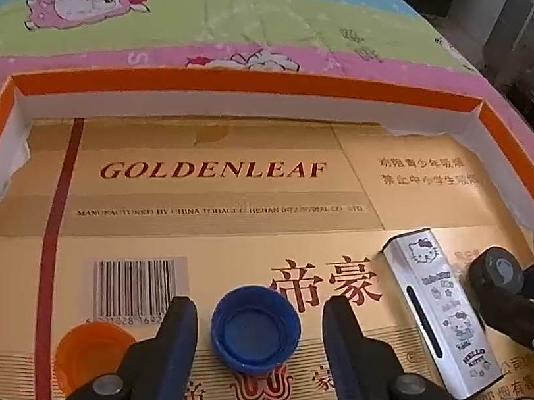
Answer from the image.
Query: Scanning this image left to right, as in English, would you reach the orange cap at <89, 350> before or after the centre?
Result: before
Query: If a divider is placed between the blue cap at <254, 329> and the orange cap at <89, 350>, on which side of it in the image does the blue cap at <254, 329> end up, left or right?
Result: right
